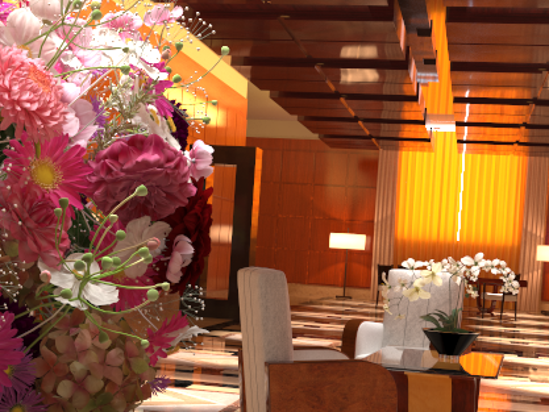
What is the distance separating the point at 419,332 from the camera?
8.26m

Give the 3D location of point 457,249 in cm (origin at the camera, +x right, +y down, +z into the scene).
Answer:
(426, 103, 2775)

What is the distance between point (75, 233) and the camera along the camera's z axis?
1.29 m

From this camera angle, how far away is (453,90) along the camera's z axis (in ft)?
51.3

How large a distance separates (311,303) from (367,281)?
15.0 ft

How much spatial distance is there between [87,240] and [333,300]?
24.6 meters

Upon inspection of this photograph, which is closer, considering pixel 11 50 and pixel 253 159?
pixel 11 50

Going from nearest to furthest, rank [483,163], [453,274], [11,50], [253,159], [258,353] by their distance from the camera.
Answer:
1. [11,50]
2. [258,353]
3. [453,274]
4. [253,159]
5. [483,163]

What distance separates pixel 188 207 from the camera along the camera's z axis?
1.08 m

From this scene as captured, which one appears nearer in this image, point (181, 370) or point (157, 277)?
point (157, 277)

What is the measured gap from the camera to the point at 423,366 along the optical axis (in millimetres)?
6122

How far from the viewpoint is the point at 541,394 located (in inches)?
384

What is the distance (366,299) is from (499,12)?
56.2 feet

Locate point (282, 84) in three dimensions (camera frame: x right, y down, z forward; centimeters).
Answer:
(10, -164, 1598)

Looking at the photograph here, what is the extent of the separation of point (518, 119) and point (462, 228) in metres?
9.44

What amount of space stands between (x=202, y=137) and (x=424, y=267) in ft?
35.2

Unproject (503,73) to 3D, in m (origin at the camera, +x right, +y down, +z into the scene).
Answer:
(2.66, -1.55, 14.02)

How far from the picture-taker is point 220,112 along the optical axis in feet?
64.6

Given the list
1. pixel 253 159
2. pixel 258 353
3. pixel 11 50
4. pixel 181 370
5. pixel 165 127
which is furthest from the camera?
pixel 253 159

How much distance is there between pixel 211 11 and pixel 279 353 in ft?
23.4

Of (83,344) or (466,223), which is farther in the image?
(466,223)

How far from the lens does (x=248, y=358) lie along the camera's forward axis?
5.35 metres

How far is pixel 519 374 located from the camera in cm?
1136
